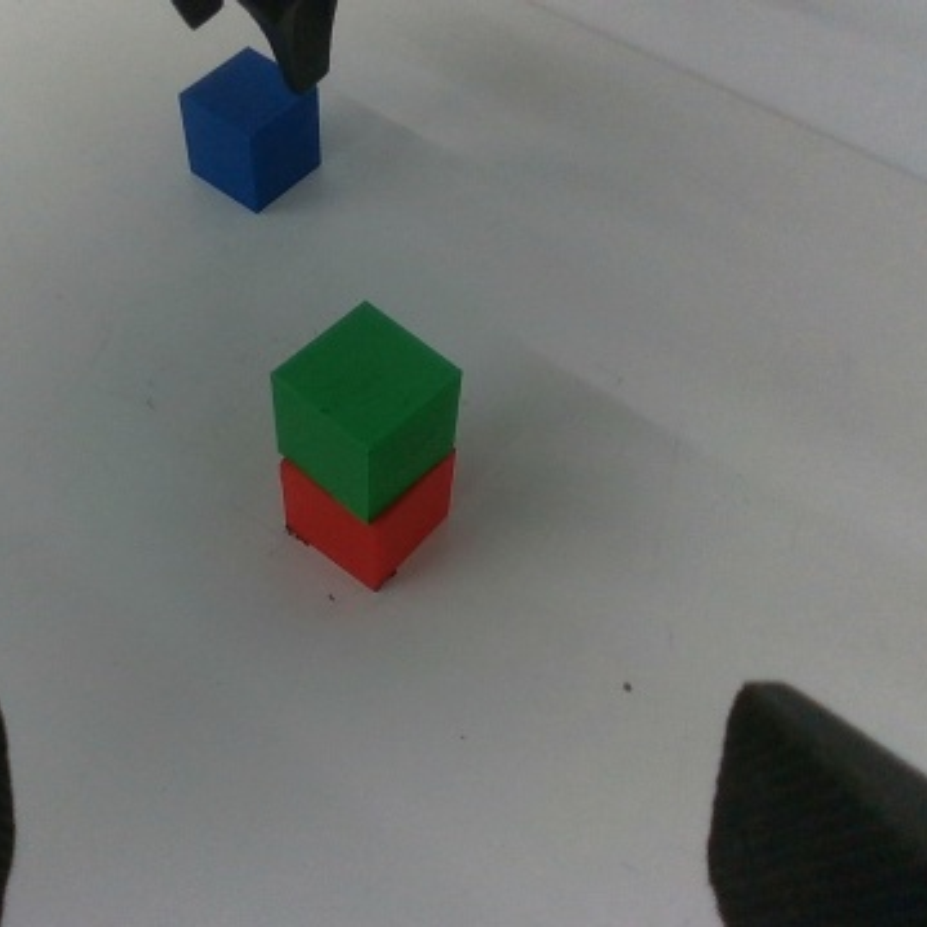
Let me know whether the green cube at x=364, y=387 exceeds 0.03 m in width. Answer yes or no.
yes

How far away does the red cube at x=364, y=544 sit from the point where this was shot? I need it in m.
0.448

